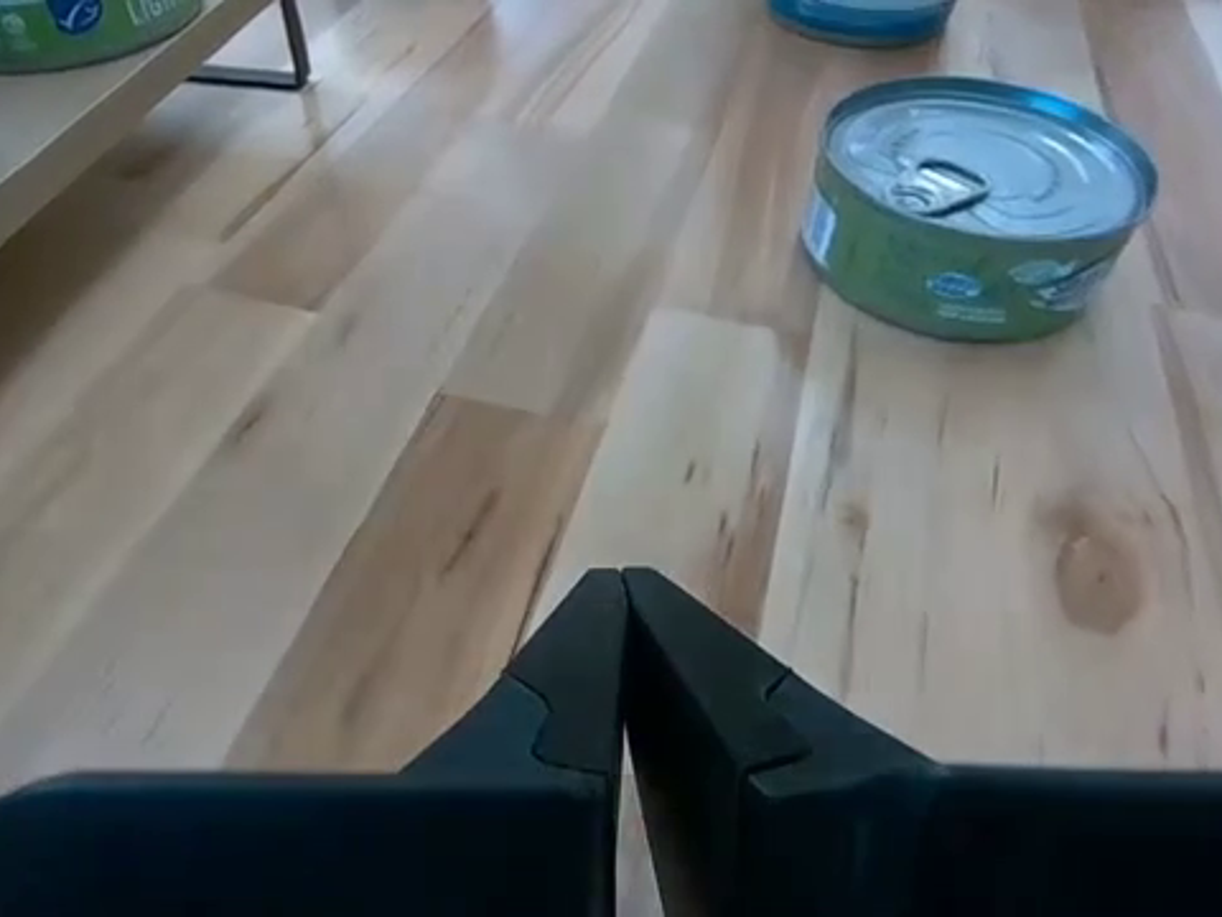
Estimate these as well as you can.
How wide is the can @ (986, 187), for grasping purposes? Tell me briefly.
From the image, the width of the can @ (986, 187) is estimated at 0.075 meters.
From the camera, how far is the can @ (986, 187)? Tell me briefly.
Looking through the camera, the can @ (986, 187) is about 0.207 meters away.
